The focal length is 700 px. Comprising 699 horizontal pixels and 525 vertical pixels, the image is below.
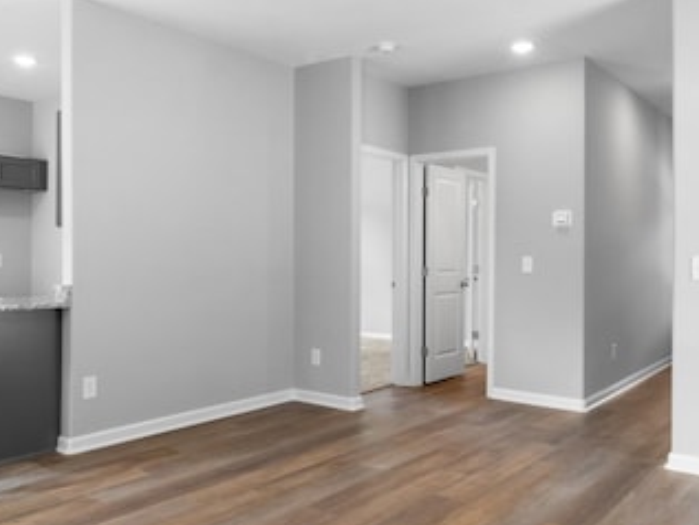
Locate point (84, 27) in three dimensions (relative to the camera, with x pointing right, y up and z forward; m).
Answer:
(-1.56, 1.38, 4.12)

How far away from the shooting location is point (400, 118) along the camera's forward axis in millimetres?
6225

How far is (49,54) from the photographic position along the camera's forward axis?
17.5 feet

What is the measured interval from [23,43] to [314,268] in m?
2.69

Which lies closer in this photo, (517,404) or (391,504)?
(391,504)

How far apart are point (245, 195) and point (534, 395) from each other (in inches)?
108

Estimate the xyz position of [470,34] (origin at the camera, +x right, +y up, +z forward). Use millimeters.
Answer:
(821, 1546, 4808)

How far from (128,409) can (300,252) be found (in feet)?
6.27

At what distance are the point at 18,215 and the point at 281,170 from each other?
9.88 ft

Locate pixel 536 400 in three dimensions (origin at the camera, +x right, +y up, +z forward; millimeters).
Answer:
(1477, -1095, 5483)

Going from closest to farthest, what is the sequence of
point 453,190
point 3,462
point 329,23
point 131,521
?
1. point 131,521
2. point 3,462
3. point 329,23
4. point 453,190

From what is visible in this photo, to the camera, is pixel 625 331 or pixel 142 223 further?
pixel 625 331

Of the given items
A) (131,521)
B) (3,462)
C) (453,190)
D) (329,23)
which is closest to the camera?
(131,521)

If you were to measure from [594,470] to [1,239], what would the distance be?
5688 millimetres

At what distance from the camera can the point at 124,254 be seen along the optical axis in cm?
434

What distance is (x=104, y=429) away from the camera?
4.23 metres

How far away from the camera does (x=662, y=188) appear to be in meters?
7.39

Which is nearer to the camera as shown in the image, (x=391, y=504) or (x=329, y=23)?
(x=391, y=504)

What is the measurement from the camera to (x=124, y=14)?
4345 mm

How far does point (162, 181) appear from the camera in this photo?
180 inches

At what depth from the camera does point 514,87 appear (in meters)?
5.66

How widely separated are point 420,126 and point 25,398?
3936mm

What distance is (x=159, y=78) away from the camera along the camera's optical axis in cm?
457
